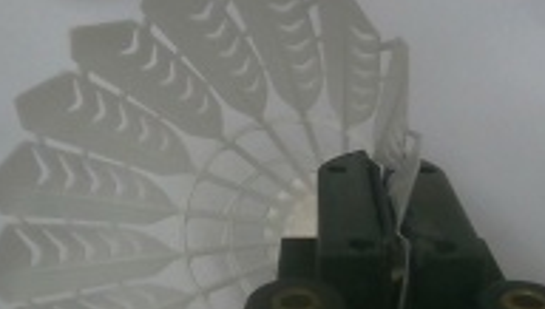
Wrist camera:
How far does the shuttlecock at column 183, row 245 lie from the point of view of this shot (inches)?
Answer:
6.6 inches.
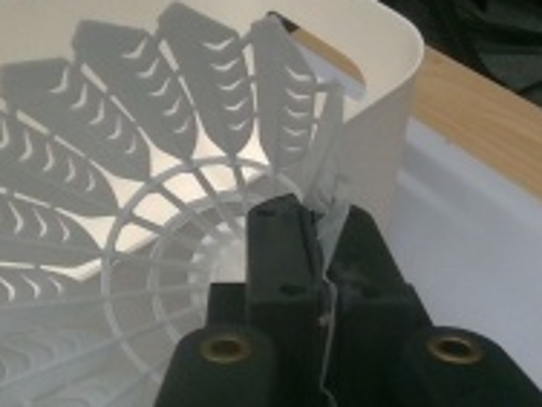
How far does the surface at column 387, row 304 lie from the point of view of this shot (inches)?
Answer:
3.1 inches.
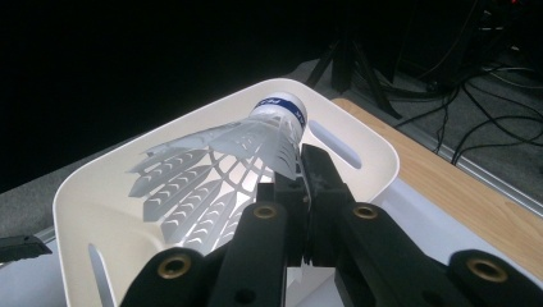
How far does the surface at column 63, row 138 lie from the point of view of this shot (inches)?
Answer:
42.2 inches.
